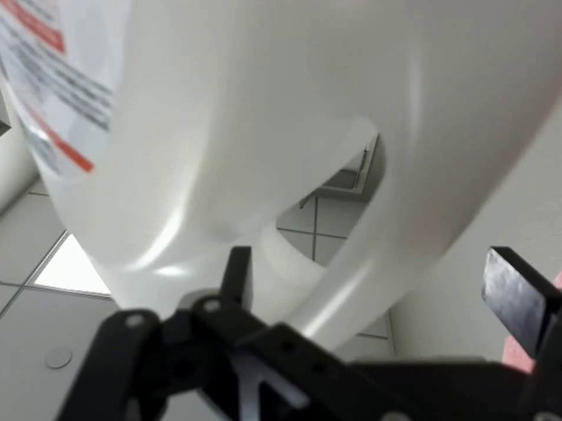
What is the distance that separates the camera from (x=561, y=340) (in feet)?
0.30

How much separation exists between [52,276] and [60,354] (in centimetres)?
39.5

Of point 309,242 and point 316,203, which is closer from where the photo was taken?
point 309,242

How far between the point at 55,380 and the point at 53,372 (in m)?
0.03

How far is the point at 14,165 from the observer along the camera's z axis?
6.782 ft

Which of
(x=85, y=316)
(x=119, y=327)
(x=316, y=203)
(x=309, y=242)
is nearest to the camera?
(x=119, y=327)

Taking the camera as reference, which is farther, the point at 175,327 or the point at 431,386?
the point at 175,327

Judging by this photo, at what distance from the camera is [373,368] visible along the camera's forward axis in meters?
0.09

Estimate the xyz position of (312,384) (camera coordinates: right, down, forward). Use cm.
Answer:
(0.6, 3.2, 8.0)

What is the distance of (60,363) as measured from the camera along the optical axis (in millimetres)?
1508

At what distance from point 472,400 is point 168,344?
0.235 feet

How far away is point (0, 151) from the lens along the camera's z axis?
6.389 feet

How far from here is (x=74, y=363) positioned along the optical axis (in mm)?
1516

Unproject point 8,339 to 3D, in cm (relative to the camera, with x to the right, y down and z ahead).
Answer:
(-97.8, 46.4, 155.4)

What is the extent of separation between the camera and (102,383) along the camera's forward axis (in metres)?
0.09

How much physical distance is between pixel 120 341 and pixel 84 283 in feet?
6.16

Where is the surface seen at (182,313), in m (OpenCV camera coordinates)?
(-0.026, 0.028, 0.116)

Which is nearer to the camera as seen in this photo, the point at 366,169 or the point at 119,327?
the point at 119,327

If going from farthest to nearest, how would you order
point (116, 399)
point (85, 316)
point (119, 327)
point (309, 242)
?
point (309, 242), point (85, 316), point (119, 327), point (116, 399)

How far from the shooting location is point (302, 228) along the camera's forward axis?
7.365 feet

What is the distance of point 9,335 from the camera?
1.57 meters
